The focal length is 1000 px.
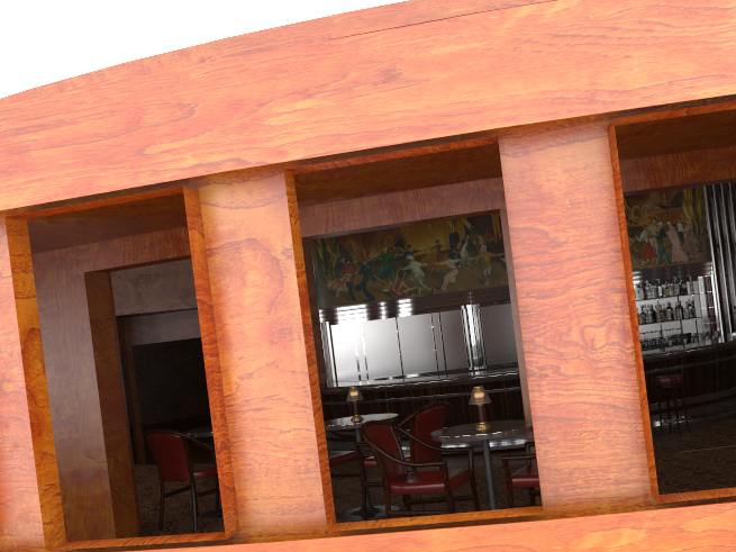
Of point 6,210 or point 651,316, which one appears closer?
point 6,210

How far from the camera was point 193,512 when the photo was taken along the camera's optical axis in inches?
300

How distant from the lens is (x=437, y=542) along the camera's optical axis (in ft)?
12.3

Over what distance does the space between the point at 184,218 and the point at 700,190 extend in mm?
11568

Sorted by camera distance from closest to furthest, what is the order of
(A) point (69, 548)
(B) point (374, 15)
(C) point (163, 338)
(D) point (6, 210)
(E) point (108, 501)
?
(A) point (69, 548) < (D) point (6, 210) < (B) point (374, 15) < (E) point (108, 501) < (C) point (163, 338)

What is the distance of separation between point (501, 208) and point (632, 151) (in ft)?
2.86

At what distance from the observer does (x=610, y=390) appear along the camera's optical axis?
3.88 meters

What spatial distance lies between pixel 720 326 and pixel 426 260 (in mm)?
4743

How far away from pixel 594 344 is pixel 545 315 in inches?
8.7

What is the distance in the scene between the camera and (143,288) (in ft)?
48.7

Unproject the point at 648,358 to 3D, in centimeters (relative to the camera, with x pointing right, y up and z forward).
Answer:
(358, -105, 1278)

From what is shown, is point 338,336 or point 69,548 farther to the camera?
point 338,336

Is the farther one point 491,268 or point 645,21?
point 491,268

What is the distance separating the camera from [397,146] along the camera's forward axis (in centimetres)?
402

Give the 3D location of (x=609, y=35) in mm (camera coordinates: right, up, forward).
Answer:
(881, 875, 3726)

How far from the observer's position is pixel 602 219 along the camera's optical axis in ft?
12.8

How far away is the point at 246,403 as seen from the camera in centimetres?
412

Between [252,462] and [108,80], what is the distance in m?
4.06

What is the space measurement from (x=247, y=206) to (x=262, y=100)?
1.51 ft

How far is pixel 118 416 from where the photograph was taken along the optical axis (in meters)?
7.34

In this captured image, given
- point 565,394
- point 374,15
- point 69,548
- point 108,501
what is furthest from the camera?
point 108,501

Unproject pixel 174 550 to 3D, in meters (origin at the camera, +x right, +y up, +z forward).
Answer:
(-0.78, -1.11, 3.95)

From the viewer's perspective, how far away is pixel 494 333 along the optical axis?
1605cm
